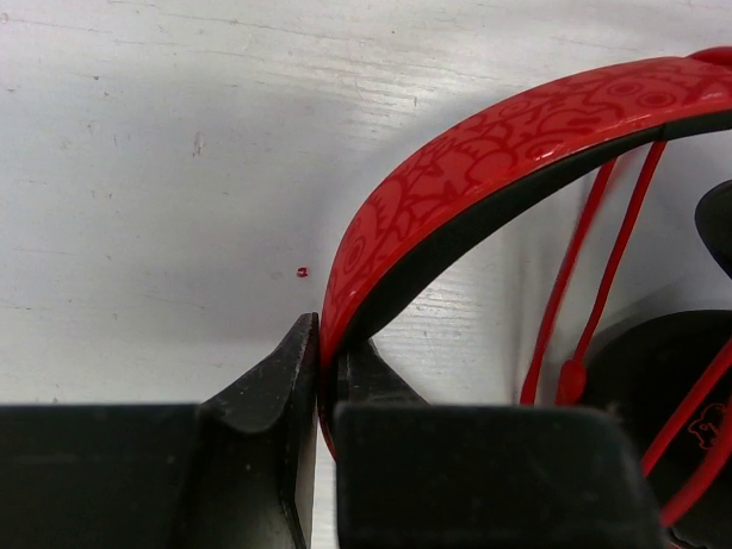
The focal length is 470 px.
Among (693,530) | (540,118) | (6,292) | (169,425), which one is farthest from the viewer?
(6,292)

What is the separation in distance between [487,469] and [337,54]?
6.00 inches

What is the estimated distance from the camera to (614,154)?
91 mm

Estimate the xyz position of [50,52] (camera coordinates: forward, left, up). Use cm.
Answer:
(14.7, 10.2, 7.2)

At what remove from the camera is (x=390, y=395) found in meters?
0.084

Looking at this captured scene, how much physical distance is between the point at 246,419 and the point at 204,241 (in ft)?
0.375

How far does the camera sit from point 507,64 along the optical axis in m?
0.162

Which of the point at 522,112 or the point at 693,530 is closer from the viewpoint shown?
the point at 522,112

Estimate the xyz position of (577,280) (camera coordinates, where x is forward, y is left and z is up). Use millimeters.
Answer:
(188, -84, -2)

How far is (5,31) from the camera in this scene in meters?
0.144

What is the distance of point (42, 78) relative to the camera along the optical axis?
149mm

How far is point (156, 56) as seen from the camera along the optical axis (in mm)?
150

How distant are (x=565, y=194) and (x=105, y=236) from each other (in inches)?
6.69

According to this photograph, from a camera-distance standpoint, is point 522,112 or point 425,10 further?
point 425,10

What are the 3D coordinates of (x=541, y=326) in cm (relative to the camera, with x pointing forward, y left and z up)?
(19.2, -7.1, -2.1)

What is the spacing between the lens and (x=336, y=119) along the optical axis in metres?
0.162

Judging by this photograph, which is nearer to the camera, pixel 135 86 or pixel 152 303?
pixel 135 86

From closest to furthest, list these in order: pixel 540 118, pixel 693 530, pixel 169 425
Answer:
1. pixel 169 425
2. pixel 540 118
3. pixel 693 530

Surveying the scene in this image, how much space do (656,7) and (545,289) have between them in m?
0.105

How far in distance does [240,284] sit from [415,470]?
15.2 cm

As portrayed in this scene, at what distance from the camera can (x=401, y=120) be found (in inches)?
6.45

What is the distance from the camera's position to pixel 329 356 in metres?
0.112

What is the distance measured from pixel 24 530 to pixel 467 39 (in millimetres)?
171
